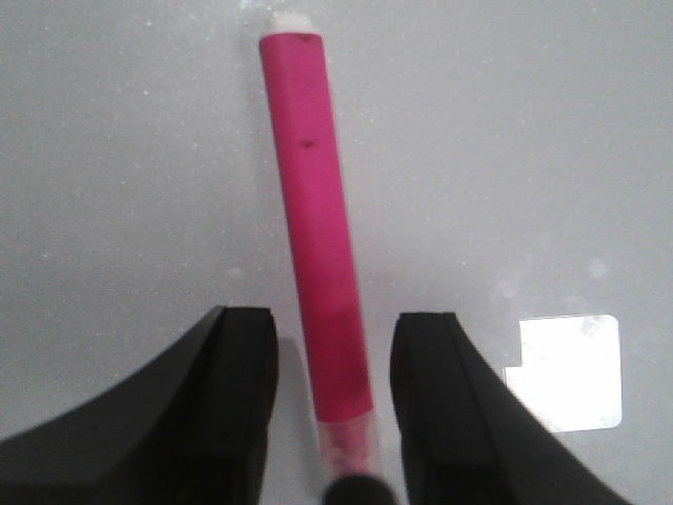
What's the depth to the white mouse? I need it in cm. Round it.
Can't see any white mouse.
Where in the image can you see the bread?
No bread in view.
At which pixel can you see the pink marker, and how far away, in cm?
(315,210), 13 cm
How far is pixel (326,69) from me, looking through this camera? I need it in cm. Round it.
13
